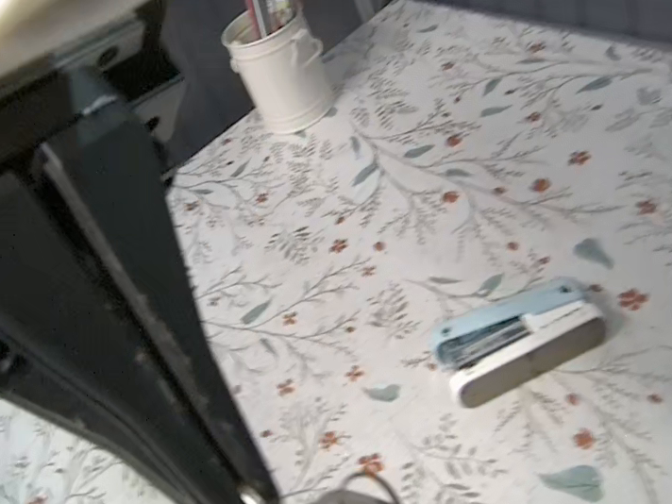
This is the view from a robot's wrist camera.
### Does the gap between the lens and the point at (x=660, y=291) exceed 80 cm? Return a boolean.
false

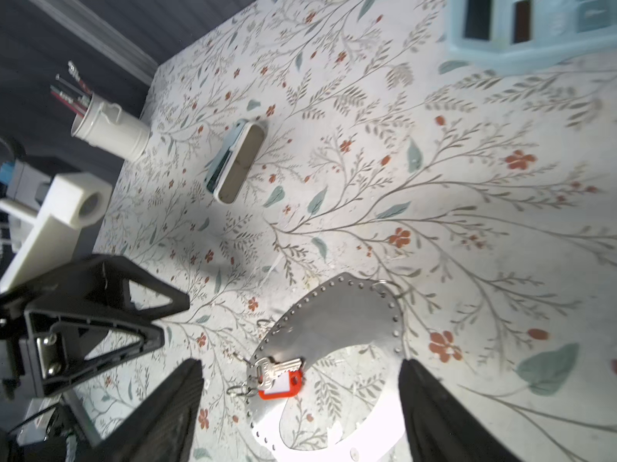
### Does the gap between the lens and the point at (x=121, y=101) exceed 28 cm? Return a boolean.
true

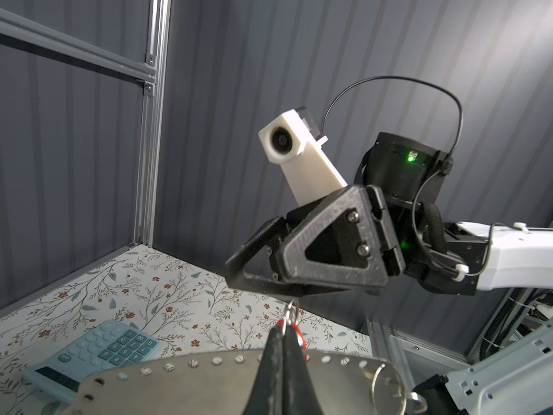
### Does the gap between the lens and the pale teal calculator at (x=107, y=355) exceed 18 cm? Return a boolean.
true

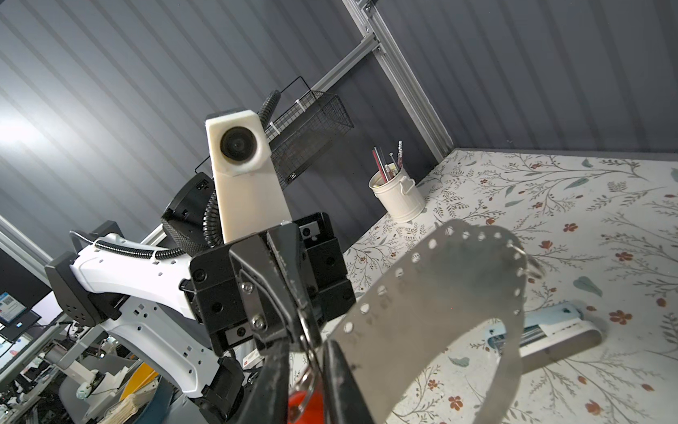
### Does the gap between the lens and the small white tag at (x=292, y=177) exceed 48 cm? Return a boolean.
true

